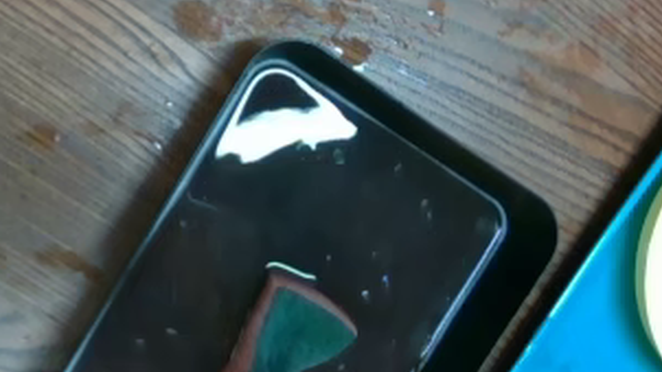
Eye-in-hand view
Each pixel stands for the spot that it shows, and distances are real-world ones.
**Question:** What is the direct line distance between the spot at (x=474, y=329) and the spot at (x=202, y=14)?
**Answer:** 22.5 centimeters

**Question:** Could you estimate how far the spot at (x=231, y=176) is from the camera?
**Answer:** 36.6 centimeters

**Question:** How far off is the spot at (x=538, y=33) from whoever took this picture?
**Answer:** 41.4 centimeters

**Question:** Report the depth value at the spot at (x=424, y=33).
**Answer:** 39.4 centimeters

**Question:** Find the distance between the spot at (x=327, y=351) and the camera.
**Answer:** 37.7 centimeters

